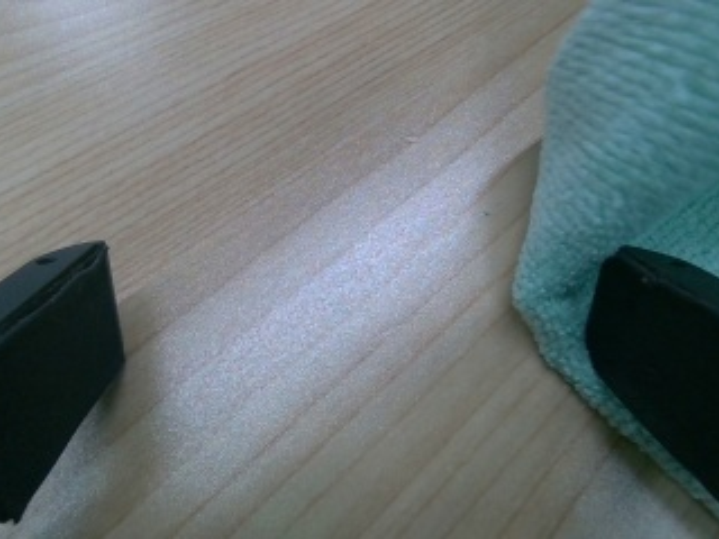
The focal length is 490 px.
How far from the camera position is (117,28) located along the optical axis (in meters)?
0.125

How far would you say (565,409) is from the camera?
97mm

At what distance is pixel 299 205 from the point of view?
10.9 cm

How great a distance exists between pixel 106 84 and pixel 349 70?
0.202ft

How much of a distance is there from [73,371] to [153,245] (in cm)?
3.8

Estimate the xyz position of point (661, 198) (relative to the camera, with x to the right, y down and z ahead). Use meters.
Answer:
(0.044, -0.010, 0.074)

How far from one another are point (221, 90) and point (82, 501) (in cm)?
9.5

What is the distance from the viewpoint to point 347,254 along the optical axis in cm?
10.5

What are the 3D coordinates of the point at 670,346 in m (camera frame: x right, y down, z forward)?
(0.043, 0.011, 0.071)

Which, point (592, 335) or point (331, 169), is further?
point (331, 169)

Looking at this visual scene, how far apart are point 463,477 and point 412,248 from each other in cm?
4.6

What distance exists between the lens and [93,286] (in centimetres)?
7.4

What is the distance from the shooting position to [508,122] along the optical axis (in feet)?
0.405

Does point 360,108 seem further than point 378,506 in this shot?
Yes

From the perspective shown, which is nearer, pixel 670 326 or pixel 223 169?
pixel 670 326

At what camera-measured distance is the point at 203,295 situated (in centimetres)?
9.8

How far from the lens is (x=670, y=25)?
0.067 m

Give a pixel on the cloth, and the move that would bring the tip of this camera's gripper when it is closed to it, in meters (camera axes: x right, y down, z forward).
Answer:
(679,135), offset (0.041, -0.024, -0.045)
